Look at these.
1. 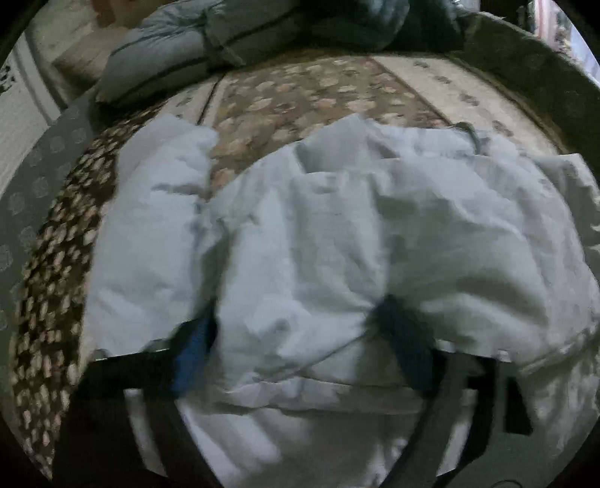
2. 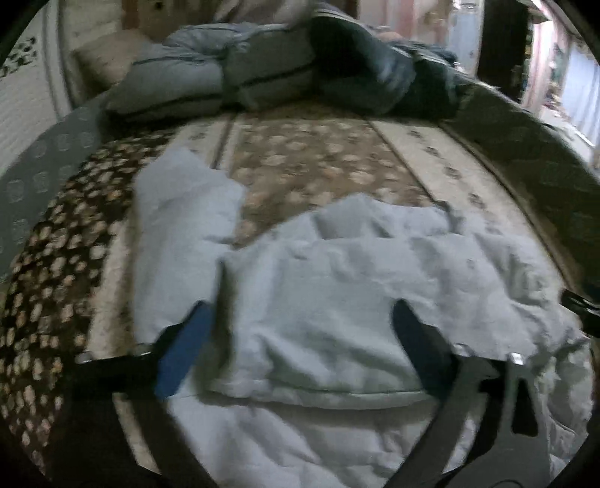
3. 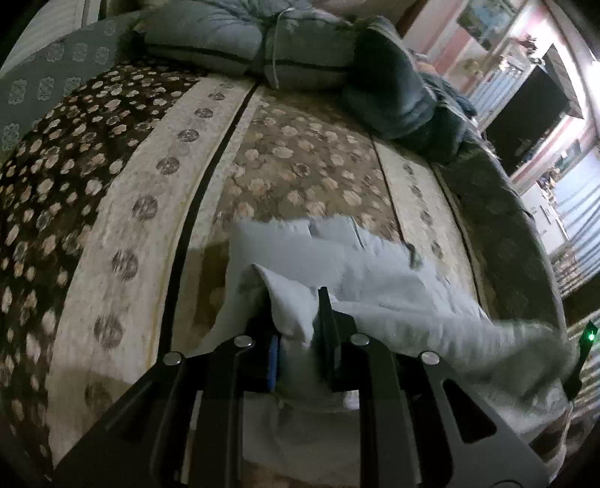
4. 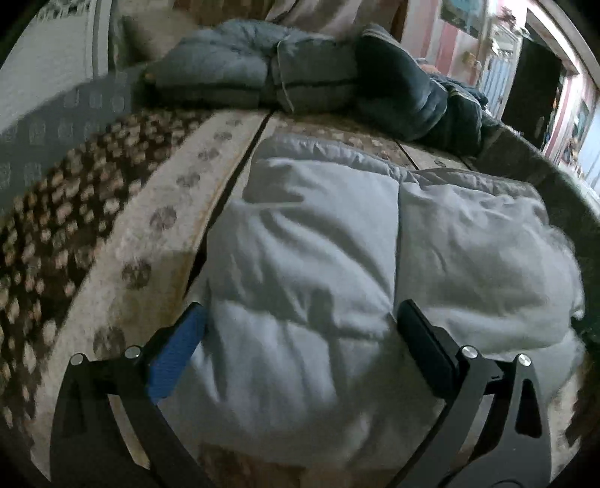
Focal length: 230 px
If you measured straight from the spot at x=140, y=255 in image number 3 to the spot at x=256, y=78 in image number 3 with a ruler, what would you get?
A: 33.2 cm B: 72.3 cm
B: 72.3 cm
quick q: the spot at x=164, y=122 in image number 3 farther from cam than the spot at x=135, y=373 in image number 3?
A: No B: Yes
B: Yes
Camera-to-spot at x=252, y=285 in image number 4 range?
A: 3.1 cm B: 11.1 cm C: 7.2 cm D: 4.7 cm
B: 11.1 cm
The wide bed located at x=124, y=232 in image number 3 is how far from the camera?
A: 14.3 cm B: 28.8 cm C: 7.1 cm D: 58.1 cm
B: 28.8 cm
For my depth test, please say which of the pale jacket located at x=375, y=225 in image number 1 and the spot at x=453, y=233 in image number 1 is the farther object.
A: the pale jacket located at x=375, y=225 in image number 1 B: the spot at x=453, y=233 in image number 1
A: the pale jacket located at x=375, y=225 in image number 1
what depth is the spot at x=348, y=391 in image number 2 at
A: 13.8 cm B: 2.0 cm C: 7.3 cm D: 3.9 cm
A: 13.8 cm
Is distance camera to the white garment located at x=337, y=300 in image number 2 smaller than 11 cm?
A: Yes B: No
B: No
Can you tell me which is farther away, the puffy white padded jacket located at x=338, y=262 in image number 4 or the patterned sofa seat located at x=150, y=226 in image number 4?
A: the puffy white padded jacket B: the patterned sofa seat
B: the patterned sofa seat
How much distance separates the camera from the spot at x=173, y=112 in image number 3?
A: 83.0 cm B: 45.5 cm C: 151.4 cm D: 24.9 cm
B: 45.5 cm
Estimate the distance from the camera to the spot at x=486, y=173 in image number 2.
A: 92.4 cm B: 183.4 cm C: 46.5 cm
C: 46.5 cm
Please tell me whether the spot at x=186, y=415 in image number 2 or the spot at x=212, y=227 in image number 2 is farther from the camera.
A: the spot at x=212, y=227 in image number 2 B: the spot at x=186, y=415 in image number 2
A: the spot at x=212, y=227 in image number 2
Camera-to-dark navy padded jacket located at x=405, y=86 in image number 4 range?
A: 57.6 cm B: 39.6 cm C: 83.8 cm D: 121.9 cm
A: 57.6 cm
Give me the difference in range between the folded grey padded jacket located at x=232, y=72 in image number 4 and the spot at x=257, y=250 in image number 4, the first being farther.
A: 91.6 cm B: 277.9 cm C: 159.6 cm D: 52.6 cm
D: 52.6 cm
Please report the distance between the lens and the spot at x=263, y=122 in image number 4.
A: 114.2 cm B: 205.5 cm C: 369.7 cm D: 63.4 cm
D: 63.4 cm
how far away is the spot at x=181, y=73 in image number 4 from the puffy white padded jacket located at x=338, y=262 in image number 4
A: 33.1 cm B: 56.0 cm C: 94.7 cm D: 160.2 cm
C: 94.7 cm
